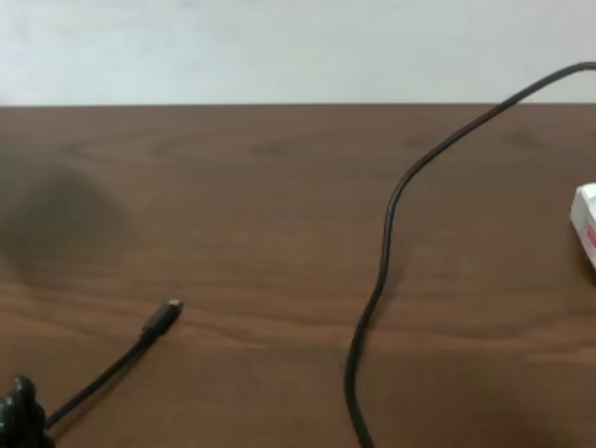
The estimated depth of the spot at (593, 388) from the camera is 11.0 inches.
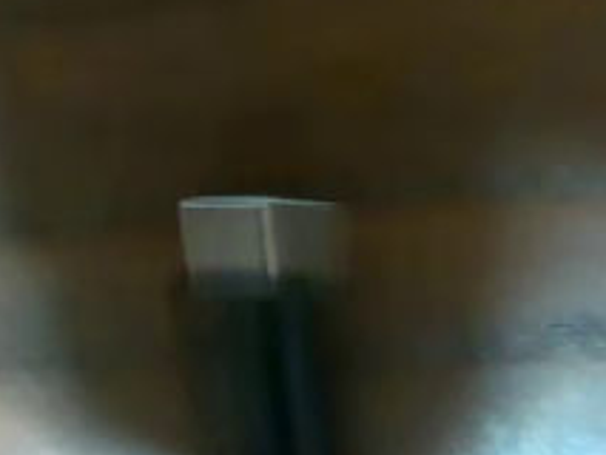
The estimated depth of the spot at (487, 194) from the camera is 3.0 inches.
